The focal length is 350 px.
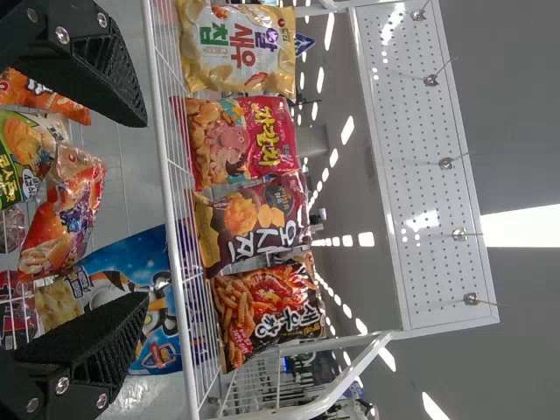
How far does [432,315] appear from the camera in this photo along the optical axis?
681 millimetres

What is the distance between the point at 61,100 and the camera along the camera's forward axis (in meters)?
0.603

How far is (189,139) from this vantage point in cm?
60.3

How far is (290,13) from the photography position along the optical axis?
2.292ft

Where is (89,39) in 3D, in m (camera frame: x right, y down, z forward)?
(-0.066, -0.057, 0.116)

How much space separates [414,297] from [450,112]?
38.2 cm

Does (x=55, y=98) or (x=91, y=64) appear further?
(x=55, y=98)

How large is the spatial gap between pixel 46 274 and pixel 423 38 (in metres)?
0.819

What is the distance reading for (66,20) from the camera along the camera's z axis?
0.103 meters

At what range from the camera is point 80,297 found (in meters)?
0.557

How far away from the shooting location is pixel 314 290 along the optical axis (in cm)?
66.4

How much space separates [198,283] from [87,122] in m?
0.426

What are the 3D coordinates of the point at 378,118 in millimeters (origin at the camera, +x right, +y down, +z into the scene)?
(191, -181, 697)

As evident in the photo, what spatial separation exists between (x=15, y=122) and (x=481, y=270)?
845 mm

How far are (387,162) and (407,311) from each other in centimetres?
30.1

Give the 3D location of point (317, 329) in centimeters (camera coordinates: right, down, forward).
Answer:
(6.4, 23.2, 65.6)

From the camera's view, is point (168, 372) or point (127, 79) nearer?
point (127, 79)

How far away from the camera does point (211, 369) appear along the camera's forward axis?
1.796ft

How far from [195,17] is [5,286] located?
1.782 ft

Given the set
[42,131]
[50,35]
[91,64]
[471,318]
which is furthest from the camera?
[471,318]

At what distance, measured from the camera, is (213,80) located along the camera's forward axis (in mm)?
637

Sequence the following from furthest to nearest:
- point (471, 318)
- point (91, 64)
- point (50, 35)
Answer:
point (471, 318), point (91, 64), point (50, 35)

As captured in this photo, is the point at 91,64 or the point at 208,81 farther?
the point at 208,81
